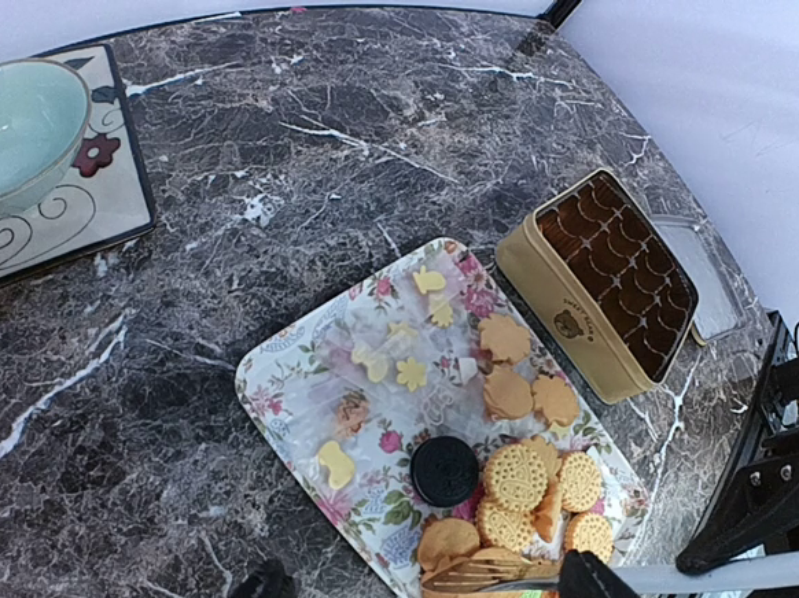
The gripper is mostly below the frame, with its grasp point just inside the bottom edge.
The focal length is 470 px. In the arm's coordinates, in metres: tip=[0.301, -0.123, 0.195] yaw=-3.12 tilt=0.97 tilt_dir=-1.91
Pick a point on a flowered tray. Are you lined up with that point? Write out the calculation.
Flowered tray: at (301, 390)
Where the gripper would land if lowered straight down: (282, 555)
Error right in the picture ≈ 0.002 m
Error up in the picture ≈ 0.097 m
Picture right, in the arm's axes = (cos(yaw), sin(yaw)) = (cos(-3.12), sin(-3.12)) = (-1.000, -0.022)
Picture up, in the arm's axes = (-sin(yaw), cos(yaw)) = (0.022, -1.000)
Move = error right × picture right + error up × picture up = 0.002 × (-1.000, -0.022) + 0.097 × (0.022, -1.000) = (0.000, -0.097) m
Target = tip + move = (0.301, -0.123) + (0.000, -0.097) = (0.301, -0.220) m
Length of the move = √(0.000² + (-0.097)²) = 0.097 m
Lined up (within 0.02 m)? 0.097 ≥ 0.02, so no
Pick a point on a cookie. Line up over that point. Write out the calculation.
Cookie: at (578, 473)
Where the gripper would land if lowered straight down: (282, 555)
Error right in the picture ≈ 0.215 m
Error up in the picture ≈ 0.057 m
Picture right, in the arm's axes = (cos(yaw), sin(yaw)) = (cos(-3.12), sin(-3.12)) = (-1.000, -0.022)
Picture up, in the arm's axes = (-sin(yaw), cos(yaw)) = (0.022, -1.000)
Move = error right × picture right + error up × picture up = 0.215 × (-1.000, -0.022) + 0.057 × (0.022, -1.000) = (-0.214, -0.062) m
Target = tip + move = (0.301, -0.123) + (-0.214, -0.062) = (0.087, -0.185) m
Length of the move = √((-0.214)² + (-0.062)²) = 0.223 m
Lined up before moving (within 0.02 m)? 0.223 ≥ 0.02, so no
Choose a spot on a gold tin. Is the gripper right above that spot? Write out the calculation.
Gold tin: at (588, 261)
Where the gripper would land if lowered straight down: (282, 555)
Error right in the picture ≈ 0.225 m
Error up in the picture ≈ 0.233 m
Picture right, in the arm's axes = (cos(yaw), sin(yaw)) = (cos(-3.12), sin(-3.12)) = (-1.000, -0.022)
Picture up, in the arm's axes = (-sin(yaw), cos(yaw)) = (0.022, -1.000)
Move = error right × picture right + error up × picture up = 0.225 × (-1.000, -0.022) + 0.233 × (0.022, -1.000) = (-0.220, -0.238) m
Target = tip + move = (0.301, -0.123) + (-0.220, -0.238) = (0.081, -0.361) m
Length of the move = √((-0.220)² + (-0.238)²) = 0.324 m
Lined up (within 0.02 m)? 0.324 ≥ 0.02, so no
